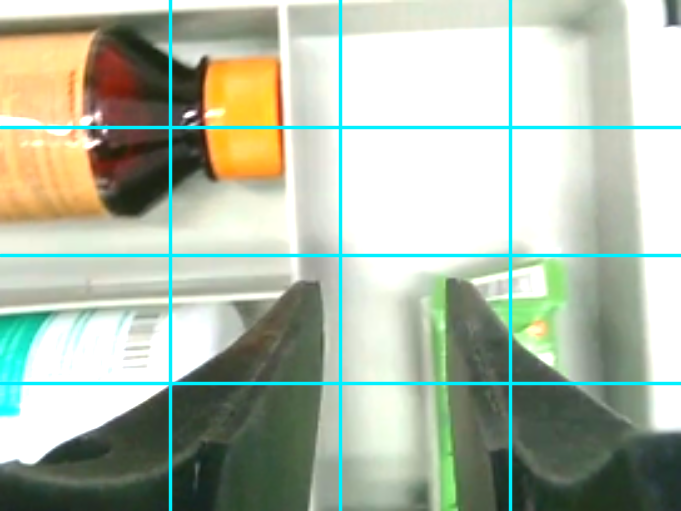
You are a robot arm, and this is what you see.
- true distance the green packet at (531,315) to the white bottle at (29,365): 114 millimeters
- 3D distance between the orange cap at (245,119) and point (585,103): 90 millimeters
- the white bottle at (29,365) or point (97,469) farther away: the white bottle at (29,365)
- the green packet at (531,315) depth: 190 millimeters
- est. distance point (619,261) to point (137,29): 128 millimeters
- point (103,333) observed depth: 176 millimeters
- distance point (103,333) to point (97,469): 111 millimeters
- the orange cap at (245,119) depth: 174 millimeters
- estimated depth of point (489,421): 83 millimeters
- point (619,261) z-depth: 191 millimeters
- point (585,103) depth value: 200 millimeters
